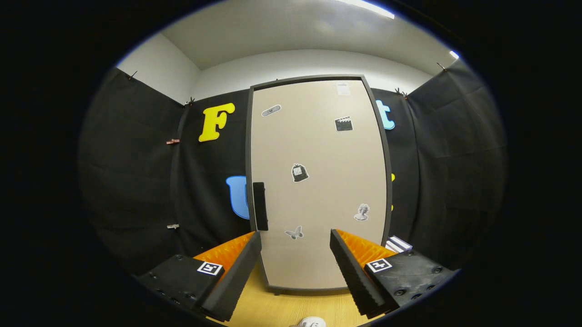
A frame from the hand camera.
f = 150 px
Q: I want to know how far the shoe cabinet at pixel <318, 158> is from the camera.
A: 0.382m
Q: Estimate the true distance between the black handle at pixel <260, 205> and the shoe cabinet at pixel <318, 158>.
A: 0.214m
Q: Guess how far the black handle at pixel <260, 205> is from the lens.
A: 0.395m
